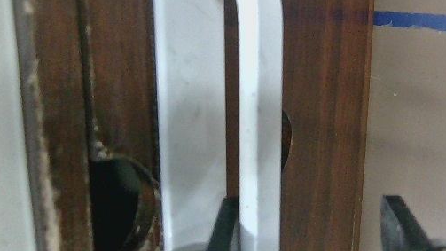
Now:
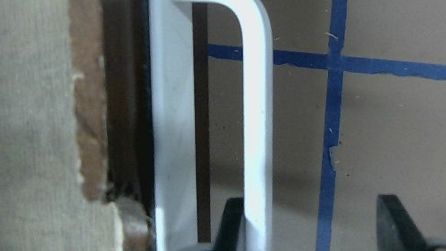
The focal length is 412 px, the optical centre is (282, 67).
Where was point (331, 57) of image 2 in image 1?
out of view
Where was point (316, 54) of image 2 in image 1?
out of view
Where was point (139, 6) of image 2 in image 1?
moved
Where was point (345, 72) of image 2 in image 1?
out of view
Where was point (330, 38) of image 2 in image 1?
out of view
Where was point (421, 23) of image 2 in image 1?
out of view
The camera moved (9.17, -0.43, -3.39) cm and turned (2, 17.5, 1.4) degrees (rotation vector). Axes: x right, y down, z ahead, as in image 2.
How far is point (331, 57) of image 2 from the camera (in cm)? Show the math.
Match in image 1: out of view, so can't triangulate
Depth ≈ 26.2 cm
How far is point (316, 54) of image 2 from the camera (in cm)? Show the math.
Match in image 1: out of view, so can't triangulate
Depth ≈ 26.4 cm
